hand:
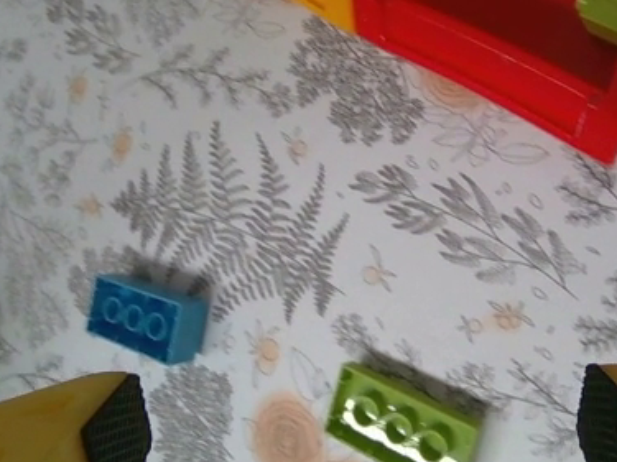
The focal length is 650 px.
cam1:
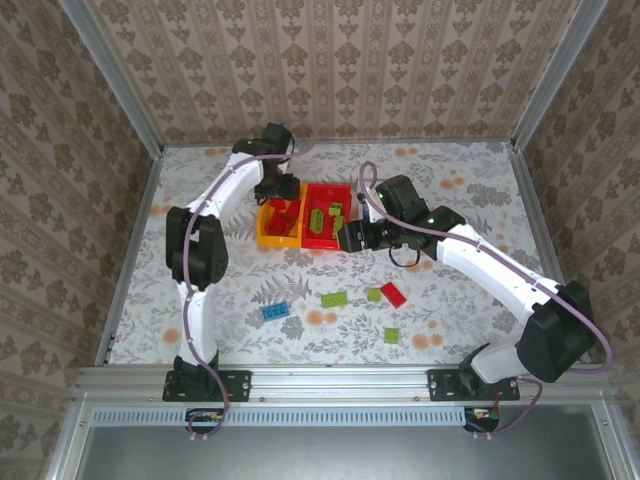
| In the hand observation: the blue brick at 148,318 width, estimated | 3.5 centimetres |
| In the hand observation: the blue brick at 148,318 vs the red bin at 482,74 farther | the blue brick |
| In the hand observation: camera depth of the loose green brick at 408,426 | 26.5 centimetres |
